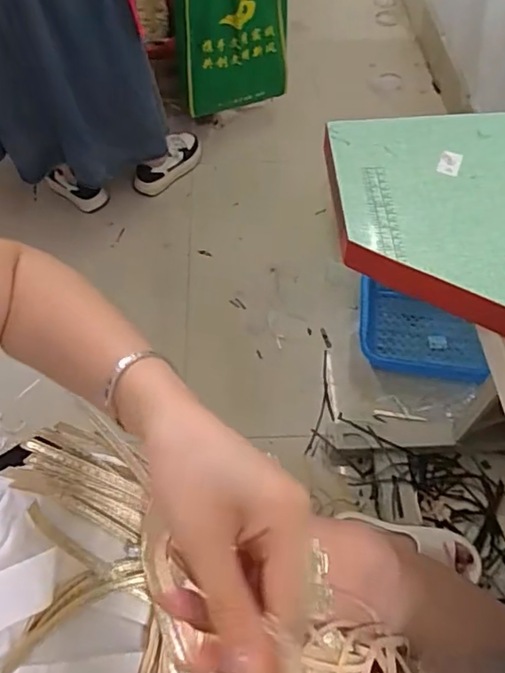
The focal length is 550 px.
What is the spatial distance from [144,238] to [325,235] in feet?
1.62

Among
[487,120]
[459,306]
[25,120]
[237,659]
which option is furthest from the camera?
[25,120]

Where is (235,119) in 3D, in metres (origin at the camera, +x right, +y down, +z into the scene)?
(-0.054, -0.706, 1.691)

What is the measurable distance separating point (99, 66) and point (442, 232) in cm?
80.0

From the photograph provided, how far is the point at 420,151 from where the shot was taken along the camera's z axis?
1.775 feet

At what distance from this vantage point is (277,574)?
255 mm

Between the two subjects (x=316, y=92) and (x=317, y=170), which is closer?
(x=317, y=170)

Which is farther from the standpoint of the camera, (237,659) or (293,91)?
(293,91)

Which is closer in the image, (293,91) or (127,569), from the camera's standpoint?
(127,569)

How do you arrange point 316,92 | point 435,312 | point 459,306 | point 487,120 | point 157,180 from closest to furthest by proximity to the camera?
point 459,306
point 487,120
point 435,312
point 157,180
point 316,92

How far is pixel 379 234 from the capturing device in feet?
1.61

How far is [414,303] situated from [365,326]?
131 mm

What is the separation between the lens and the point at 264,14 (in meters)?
1.29

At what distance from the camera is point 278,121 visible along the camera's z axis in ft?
5.36

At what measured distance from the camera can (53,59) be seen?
97.9cm

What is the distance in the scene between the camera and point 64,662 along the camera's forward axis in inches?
17.22

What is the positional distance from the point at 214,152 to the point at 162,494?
56.24 inches

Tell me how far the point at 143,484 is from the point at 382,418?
75.6 centimetres

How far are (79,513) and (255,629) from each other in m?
0.31

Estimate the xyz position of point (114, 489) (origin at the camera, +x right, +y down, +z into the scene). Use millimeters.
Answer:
(-126, 135, 526)

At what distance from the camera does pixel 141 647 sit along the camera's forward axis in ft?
1.64

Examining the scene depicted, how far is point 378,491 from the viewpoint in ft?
3.61

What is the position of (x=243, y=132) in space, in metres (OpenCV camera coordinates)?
(-0.027, -0.633, 1.620)
